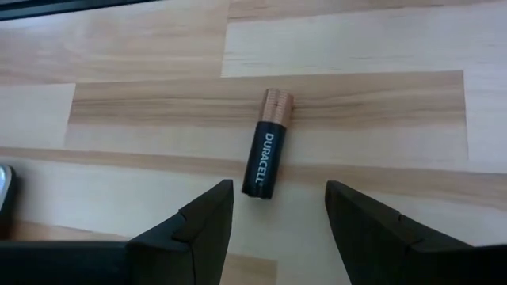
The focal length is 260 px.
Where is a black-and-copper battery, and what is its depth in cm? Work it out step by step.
Position in the image: (259, 180)
Endpoints: (255, 197), (280, 90)
Apparent span = √((280 − 255)² + (197 − 90)²) = 110 px
Physical span ≈ 4.8 cm
Distance from the camera = focal length × physical span / apparent span = 260 × 4.8 / 110 = 11.3 cm
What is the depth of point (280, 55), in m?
0.129
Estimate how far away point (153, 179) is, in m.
0.133
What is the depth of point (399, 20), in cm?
11.8
